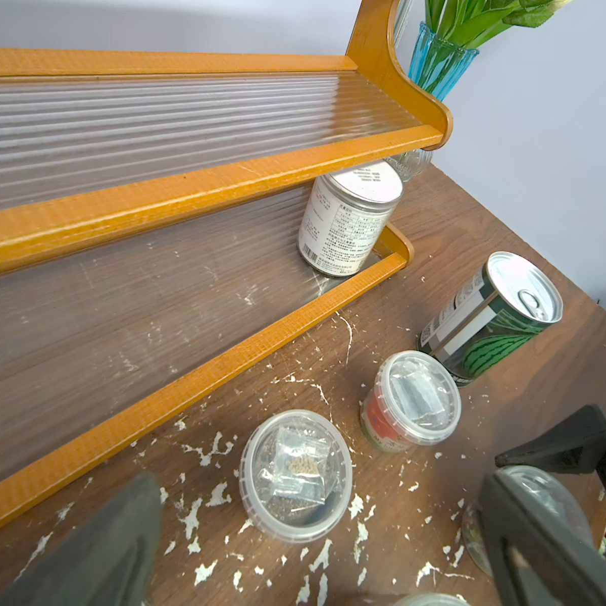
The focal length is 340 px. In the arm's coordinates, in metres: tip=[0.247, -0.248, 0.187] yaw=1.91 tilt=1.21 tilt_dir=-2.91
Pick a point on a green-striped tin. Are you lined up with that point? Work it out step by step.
Green-striped tin: at (505, 306)
Spot straight below the gripper: (237, 566)
Offset right in the picture: about 0.180 m
Offset up in the picture: about 0.157 m
Picture right, in the arm's axes = (cos(yaw), sin(yaw)) = (cos(1.91), sin(1.91)) = (-0.333, 0.943)
Picture up, in the arm's axes = (-sin(yaw), cos(yaw)) = (-0.943, -0.333)
Move = offset right * picture right + offset up * picture up = 0.180 * (-0.333, 0.943) + 0.157 * (-0.943, -0.333) = (-0.208, 0.117) m
New position = tip + move = (0.247, -0.248) + (-0.208, 0.117) = (0.039, -0.131) m
Length of the move = sqrt((-0.208)^2 + 0.117^2) = 0.239 m
Lined up (within 0.02 m)? 0.239 >= 0.02, so no
